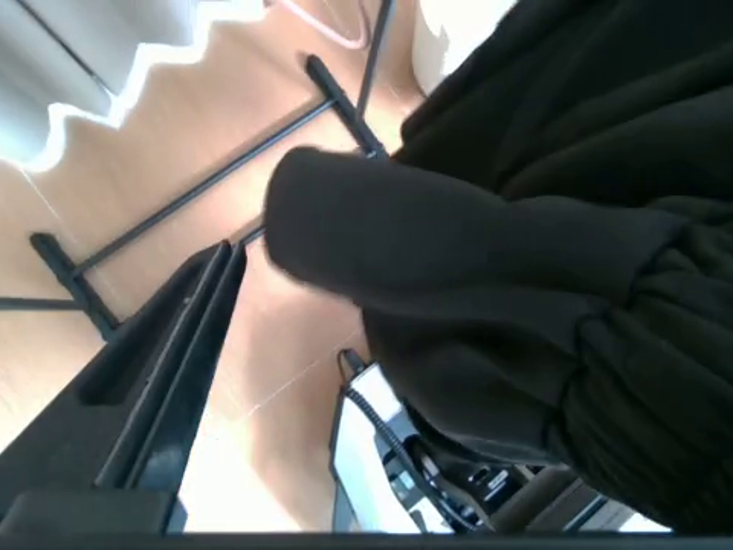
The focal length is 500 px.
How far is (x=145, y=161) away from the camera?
1.211m

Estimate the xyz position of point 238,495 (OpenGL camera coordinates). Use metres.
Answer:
(-0.286, -0.497, -1.149)

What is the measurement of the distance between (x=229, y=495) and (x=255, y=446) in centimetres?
11.9

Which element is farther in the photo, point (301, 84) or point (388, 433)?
point (301, 84)

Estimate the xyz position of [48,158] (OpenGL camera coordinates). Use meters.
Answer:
(-0.734, 0.271, -1.189)

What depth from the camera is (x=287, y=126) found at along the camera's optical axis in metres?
1.249

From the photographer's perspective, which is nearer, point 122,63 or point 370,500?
point 370,500

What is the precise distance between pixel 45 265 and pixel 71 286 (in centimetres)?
8.8

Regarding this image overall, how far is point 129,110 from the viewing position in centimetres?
121.6

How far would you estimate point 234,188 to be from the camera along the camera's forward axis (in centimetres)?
122.7

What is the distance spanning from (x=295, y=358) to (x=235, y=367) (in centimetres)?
13.8

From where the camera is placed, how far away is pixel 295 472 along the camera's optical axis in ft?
3.832

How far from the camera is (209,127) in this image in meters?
1.233

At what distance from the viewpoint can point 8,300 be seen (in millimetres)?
818

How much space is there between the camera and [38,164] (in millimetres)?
1186

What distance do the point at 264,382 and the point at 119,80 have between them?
75.3cm

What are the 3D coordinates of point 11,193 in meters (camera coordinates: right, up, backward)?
(-0.807, 0.187, -1.175)

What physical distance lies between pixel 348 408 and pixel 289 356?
29.7 centimetres

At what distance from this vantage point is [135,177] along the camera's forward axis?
1.205 m

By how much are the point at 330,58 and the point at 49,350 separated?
955 mm
